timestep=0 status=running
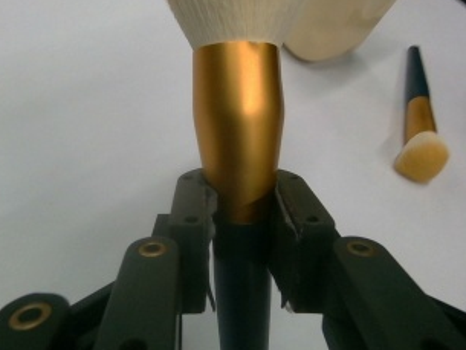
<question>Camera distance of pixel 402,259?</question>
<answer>21.1 cm</answer>
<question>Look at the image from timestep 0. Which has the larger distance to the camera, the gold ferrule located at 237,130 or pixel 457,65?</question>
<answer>pixel 457,65</answer>
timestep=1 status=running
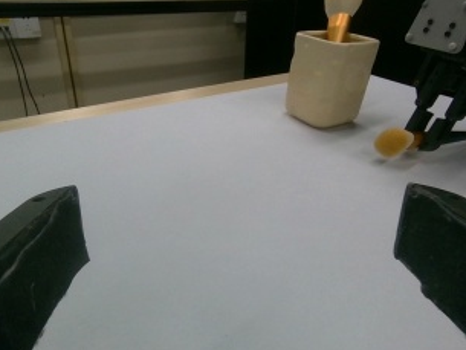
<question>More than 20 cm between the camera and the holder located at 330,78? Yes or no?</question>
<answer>yes</answer>
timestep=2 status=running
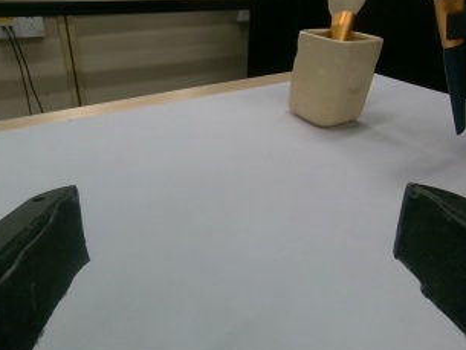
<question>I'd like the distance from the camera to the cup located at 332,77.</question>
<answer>40.4 cm</answer>
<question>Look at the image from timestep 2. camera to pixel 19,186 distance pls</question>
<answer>28.4 cm</answer>
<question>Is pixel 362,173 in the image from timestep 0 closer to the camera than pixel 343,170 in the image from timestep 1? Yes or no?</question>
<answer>yes</answer>
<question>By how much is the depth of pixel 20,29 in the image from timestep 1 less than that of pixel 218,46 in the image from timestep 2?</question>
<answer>61.1 cm</answer>
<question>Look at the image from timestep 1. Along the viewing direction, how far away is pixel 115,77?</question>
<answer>150.5 cm</answer>
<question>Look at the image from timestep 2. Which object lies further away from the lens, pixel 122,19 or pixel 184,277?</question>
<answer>pixel 122,19</answer>
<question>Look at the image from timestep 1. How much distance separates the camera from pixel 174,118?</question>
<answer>43.9 cm</answer>
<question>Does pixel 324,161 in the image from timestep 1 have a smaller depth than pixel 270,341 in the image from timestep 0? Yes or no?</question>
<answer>no</answer>
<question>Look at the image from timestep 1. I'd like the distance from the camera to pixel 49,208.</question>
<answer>7.5 cm</answer>
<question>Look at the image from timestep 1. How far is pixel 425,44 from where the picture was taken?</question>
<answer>33.4 cm</answer>
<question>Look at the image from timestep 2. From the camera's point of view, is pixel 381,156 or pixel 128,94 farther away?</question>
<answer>pixel 128,94</answer>
